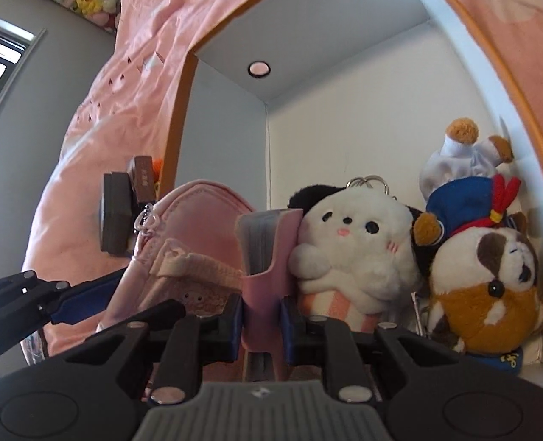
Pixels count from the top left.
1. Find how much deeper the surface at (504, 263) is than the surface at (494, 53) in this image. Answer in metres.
0.023 meters
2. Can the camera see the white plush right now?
yes
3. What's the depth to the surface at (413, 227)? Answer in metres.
0.159 meters
